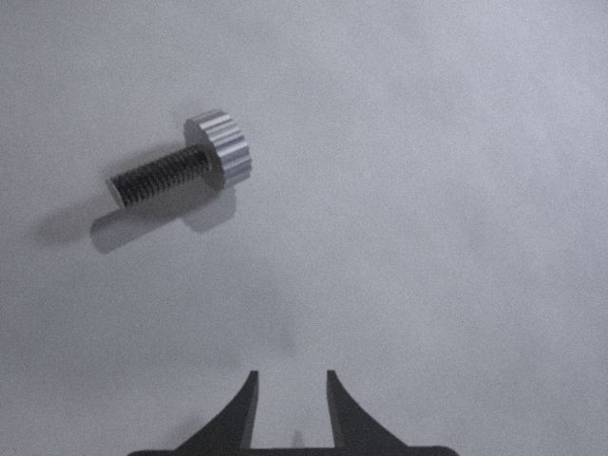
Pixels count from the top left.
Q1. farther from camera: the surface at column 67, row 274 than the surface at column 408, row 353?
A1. No

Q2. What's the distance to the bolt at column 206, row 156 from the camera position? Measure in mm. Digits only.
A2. 179

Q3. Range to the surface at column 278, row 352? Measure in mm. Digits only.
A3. 189

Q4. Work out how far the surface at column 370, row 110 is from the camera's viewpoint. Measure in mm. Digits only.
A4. 266

